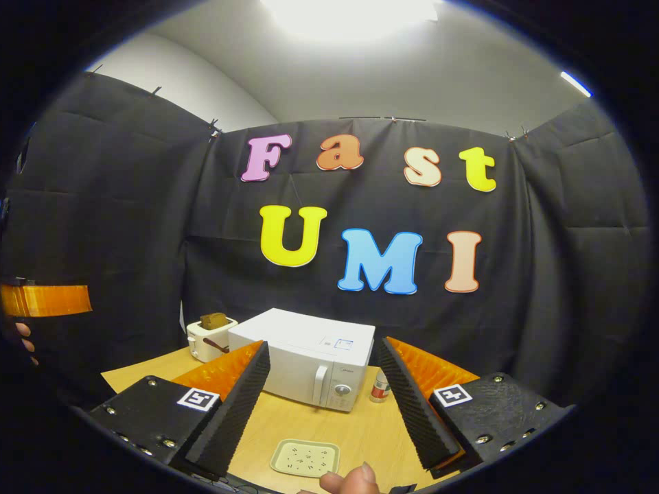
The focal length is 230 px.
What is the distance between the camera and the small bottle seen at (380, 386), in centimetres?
51.6 centimetres
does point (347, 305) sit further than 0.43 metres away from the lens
yes
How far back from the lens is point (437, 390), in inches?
2.7 inches
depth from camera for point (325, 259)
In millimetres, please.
966 millimetres
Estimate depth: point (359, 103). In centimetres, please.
231.2 centimetres
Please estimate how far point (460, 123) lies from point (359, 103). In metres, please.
1.475 metres
